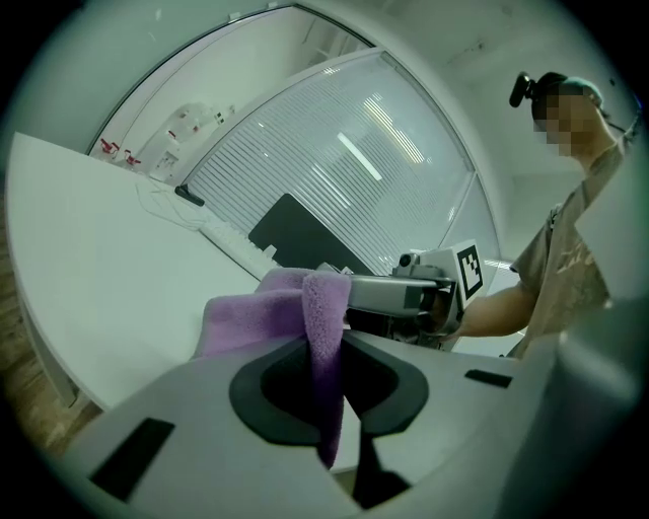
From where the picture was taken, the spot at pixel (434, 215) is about 84cm away.
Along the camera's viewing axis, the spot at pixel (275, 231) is 57cm out.
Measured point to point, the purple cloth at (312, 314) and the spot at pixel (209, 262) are 25cm apart.
